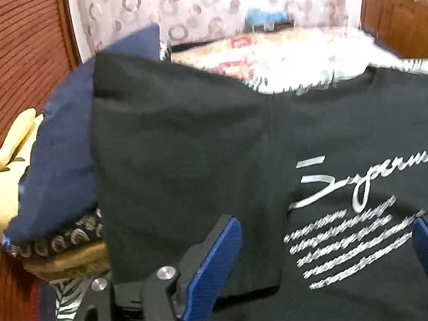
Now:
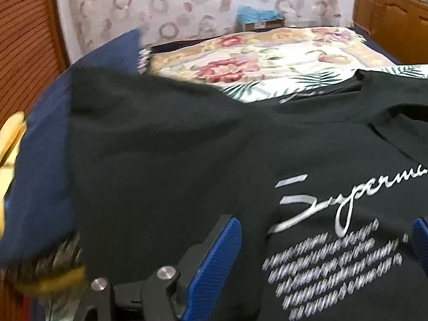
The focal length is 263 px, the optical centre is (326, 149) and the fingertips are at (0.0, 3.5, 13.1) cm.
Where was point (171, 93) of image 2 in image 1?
[192, 79]
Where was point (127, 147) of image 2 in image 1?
[151, 126]
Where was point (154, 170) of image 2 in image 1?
[176, 149]
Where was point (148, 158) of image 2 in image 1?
[171, 137]
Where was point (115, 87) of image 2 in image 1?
[138, 71]
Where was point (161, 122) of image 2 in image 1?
[184, 105]
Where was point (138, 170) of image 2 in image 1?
[161, 149]
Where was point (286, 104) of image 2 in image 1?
[302, 95]
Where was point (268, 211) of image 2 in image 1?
[288, 190]
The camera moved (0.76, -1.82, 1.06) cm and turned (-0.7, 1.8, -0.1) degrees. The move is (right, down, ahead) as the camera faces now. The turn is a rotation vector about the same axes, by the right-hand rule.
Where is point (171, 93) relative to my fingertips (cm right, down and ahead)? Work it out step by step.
Match in image 1: (192, 79)
Lens distortion: large, but it mostly cancels out here
With the camera's turn undone = (192, 79) rotated by (0.7, -1.8, 0.1) degrees = (181, 74)
Shift in y = 74 - 93 = -19 px
Pixels from centre = 74 - 149 = -75 px
Depth = (focal length * move down - pixels from centre * move ahead) / shift = (263 * (-1.82) - (-75) * 1.06) / (-19) = (-478.66 - (-79.5)) / (-19) = -399.16 / (-19) = 21.0 cm
Right of the camera ≈ -14.4 cm
Down from the camera ≈ -5.2 cm
Offset = (right, down, depth) - fingertips = (-14.4, -5.2, 21.0) - (0.0, 3.5, 13.1) = (-14.4, -8.7, 7.9) cm
Between the fingers? no
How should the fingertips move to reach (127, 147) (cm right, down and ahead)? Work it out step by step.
Match in image 1: (151, 126)
Lens distortion: too large to triangulate
Depth by eye ≈ 14.8 cm
Right of the camera ≈ -14.2 cm
Down from the camera ≈ -0.2 cm
Offset = (right, down, depth) - fingertips = (-14.2, -0.2, 14.8) - (0.0, 3.5, 13.1) = (-14.2, -3.7, 1.7) cm
Between the fingers? no
